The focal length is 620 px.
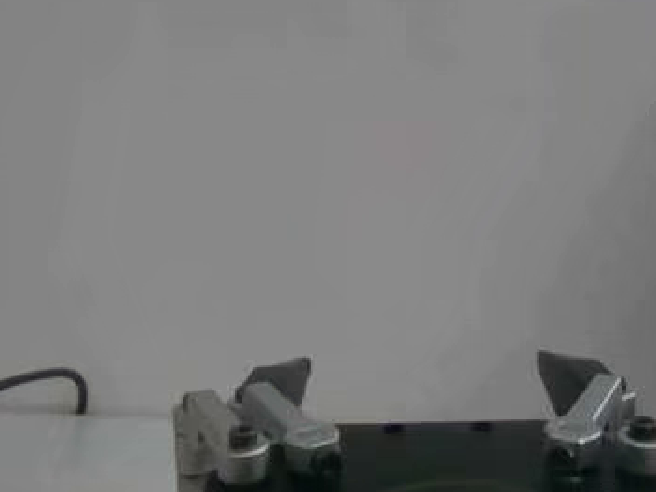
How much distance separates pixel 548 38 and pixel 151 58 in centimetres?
38.4

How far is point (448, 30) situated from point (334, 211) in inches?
8.29

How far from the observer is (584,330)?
0.610 metres

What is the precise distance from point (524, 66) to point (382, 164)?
0.179 meters

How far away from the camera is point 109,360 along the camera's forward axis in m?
0.573

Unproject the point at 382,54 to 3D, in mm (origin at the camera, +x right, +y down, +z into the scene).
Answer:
(54, -183, 585)

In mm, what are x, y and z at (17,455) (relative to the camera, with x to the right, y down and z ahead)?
(-220, 150, 473)

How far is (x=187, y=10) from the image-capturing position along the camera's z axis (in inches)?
22.34

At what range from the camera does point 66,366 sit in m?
0.572

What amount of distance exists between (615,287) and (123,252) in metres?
0.484

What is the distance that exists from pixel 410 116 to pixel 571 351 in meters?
0.290

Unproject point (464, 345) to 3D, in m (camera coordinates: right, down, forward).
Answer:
(0.137, 0.099, 0.599)

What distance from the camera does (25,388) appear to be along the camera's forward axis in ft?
1.873

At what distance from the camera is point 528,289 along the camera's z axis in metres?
0.604

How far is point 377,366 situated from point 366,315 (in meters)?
0.050

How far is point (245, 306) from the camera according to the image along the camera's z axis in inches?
22.84

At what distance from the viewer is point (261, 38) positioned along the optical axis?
0.574 metres

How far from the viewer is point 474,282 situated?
1.965 ft
